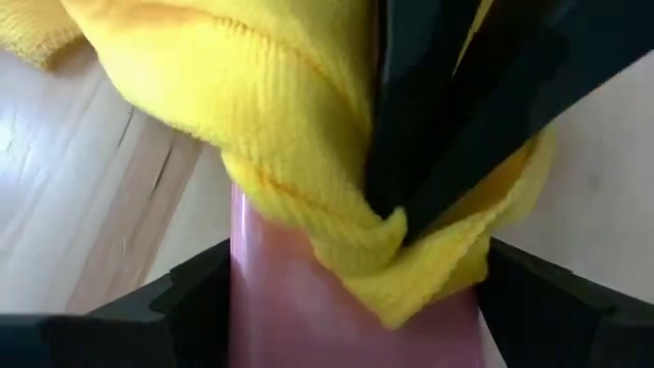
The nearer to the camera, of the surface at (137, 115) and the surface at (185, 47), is the surface at (185, 47).
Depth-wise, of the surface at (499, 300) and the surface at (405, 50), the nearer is the surface at (405, 50).
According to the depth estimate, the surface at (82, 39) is 12.8 cm from the camera.
